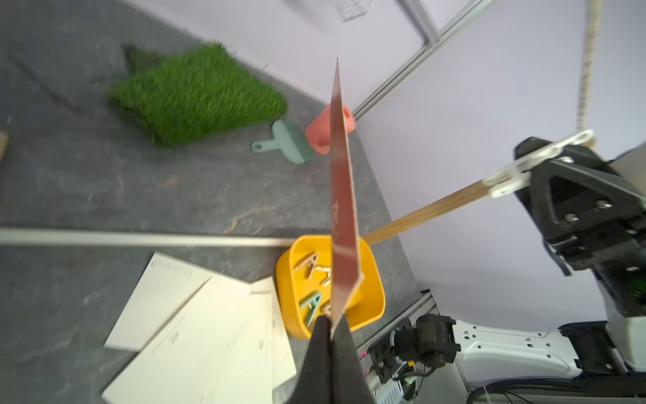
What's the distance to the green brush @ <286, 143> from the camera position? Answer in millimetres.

582 millimetres

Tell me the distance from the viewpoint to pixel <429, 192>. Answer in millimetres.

798 millimetres

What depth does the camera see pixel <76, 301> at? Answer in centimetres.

23.8 centimetres

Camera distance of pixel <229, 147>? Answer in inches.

18.1 inches

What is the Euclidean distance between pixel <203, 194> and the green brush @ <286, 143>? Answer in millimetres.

259 millimetres

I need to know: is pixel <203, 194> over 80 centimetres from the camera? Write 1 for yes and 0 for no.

0

